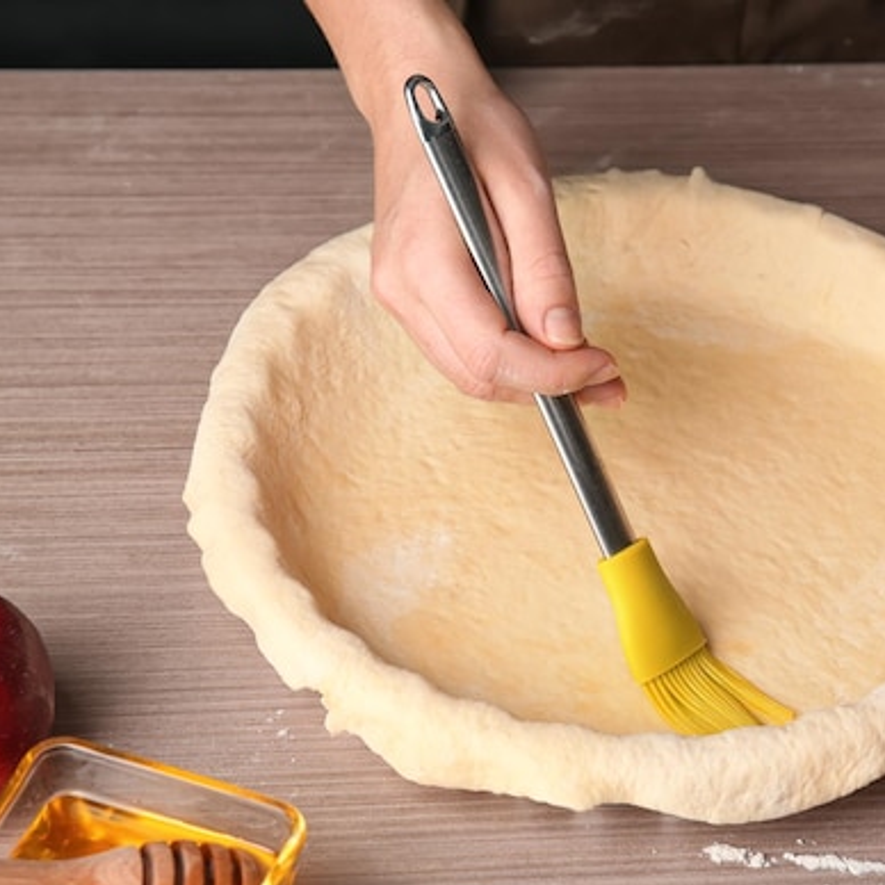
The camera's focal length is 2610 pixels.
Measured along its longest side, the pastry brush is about 22.1 centimetres.
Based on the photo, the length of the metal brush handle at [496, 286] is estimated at 16.1 centimetres.
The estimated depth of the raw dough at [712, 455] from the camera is 90.0 centimetres.
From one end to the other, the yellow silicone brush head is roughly 6.5 centimetres.
